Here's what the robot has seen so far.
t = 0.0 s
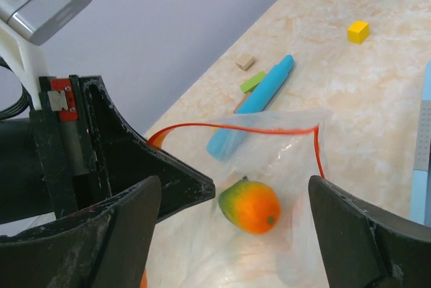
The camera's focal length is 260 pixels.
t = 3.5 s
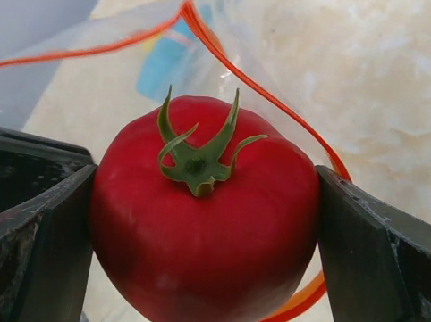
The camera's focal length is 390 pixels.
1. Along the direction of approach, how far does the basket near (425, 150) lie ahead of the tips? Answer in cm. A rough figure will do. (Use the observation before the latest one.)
7 centimeters.
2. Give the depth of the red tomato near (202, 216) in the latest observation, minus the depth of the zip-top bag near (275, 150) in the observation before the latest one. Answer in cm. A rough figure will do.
-31 centimeters.
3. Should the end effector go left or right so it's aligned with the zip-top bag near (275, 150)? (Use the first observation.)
Right.
